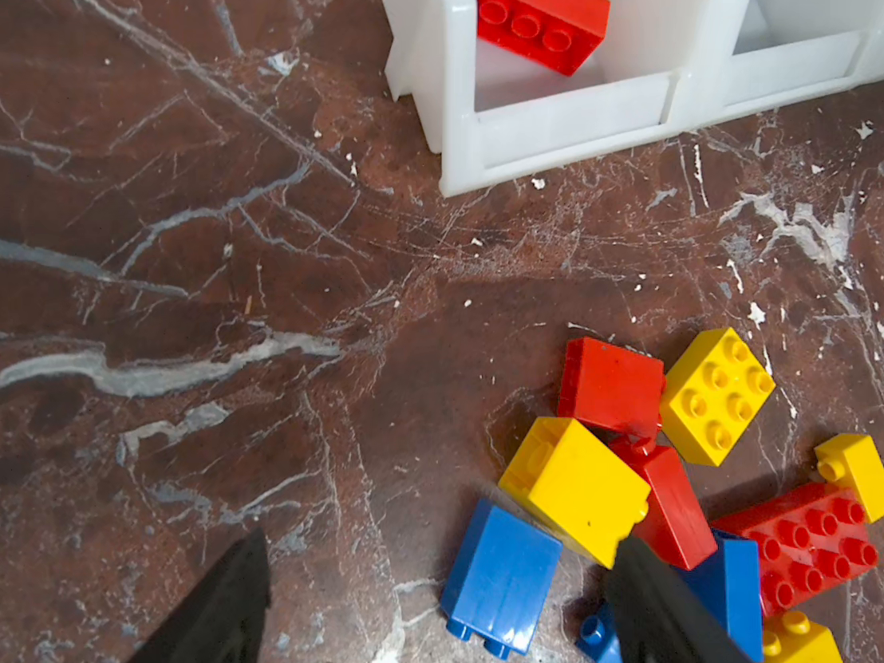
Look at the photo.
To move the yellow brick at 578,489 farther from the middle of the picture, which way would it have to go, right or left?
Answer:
right
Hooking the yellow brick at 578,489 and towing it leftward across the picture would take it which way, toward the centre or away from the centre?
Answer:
toward the centre
